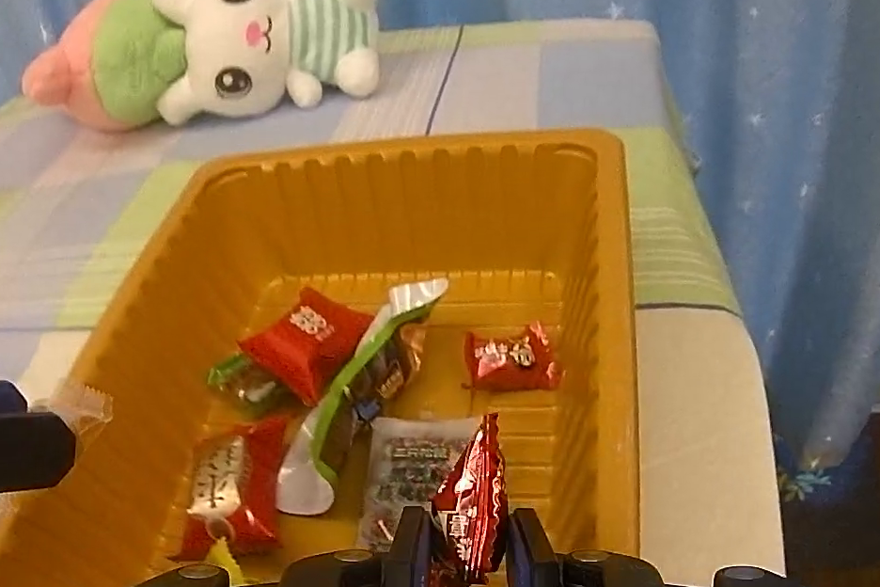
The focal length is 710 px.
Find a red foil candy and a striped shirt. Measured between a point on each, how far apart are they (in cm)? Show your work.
Red foil candy: at (471, 497), depth ≈ 12.9 cm
Striped shirt: at (325, 30), depth ≈ 50.8 cm
Gap across the image ≈ 30.4 cm
Depth gap = 50.8 - 12.9 = 37.9 cm
Straight-line distance = √(gap across the image² + depth gap²) = √(30.4² + 37.9²) = 48.6 cm
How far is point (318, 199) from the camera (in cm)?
34.3
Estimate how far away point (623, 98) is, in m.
0.48
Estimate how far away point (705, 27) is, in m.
0.69
